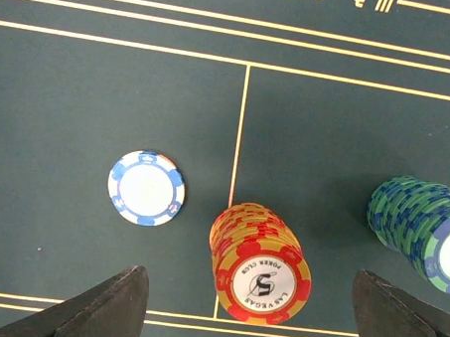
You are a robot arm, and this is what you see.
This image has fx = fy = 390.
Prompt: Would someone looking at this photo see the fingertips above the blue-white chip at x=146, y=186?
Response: no

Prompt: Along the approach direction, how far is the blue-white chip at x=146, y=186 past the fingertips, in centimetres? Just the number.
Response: 6.9

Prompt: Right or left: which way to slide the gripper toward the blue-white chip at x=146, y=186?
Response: left

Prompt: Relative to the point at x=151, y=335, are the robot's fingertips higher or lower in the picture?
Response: higher

